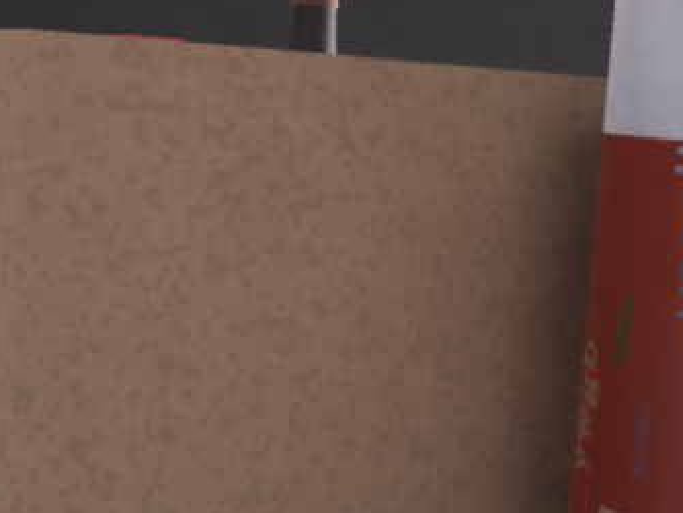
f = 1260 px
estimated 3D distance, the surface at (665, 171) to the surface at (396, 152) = 0.06 m
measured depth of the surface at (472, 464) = 0.35 m
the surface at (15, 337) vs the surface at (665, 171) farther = the surface at (665, 171)
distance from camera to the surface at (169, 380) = 0.28 m
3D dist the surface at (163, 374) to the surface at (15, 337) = 0.04 m
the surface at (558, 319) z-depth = 0.37 m
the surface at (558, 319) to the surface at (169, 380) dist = 0.13 m
